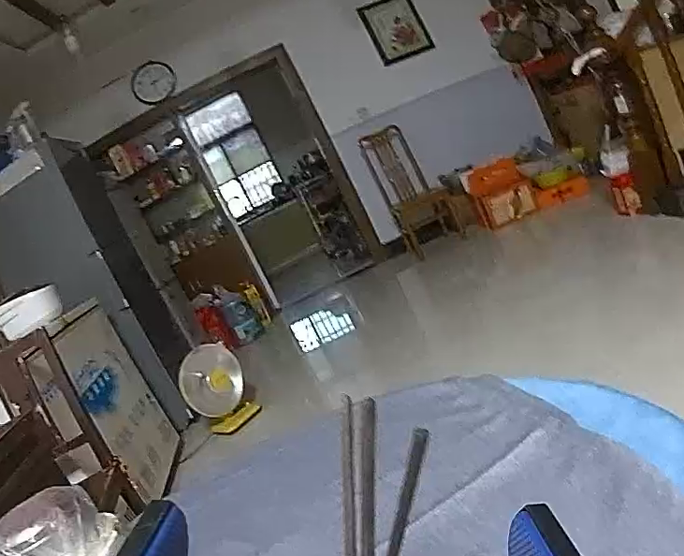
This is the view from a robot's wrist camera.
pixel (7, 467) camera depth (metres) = 0.858
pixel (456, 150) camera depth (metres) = 4.767
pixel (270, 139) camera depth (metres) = 4.961
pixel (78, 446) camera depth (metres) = 1.603
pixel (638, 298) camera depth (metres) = 2.113
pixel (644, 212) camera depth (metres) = 3.037
